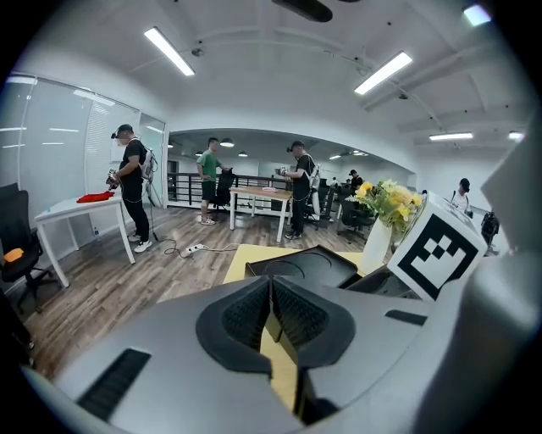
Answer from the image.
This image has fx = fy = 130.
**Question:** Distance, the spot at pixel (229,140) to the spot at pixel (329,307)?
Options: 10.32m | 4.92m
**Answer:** 4.92m

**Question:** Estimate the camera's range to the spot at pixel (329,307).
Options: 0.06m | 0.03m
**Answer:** 0.06m

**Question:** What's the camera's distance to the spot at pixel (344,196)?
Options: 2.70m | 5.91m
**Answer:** 2.70m

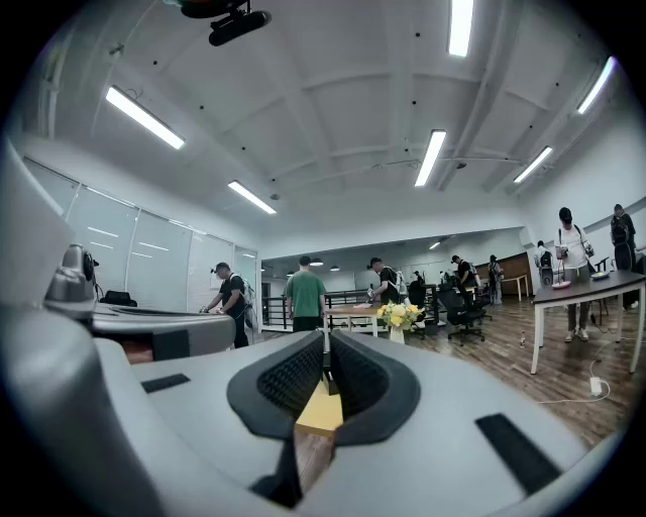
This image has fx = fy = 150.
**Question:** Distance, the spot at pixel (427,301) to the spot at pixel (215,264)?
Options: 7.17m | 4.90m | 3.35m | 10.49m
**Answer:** 4.90m

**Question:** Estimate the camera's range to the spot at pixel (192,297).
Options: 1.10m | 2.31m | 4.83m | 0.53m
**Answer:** 2.31m

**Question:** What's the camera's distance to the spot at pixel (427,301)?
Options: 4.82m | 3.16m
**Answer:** 3.16m

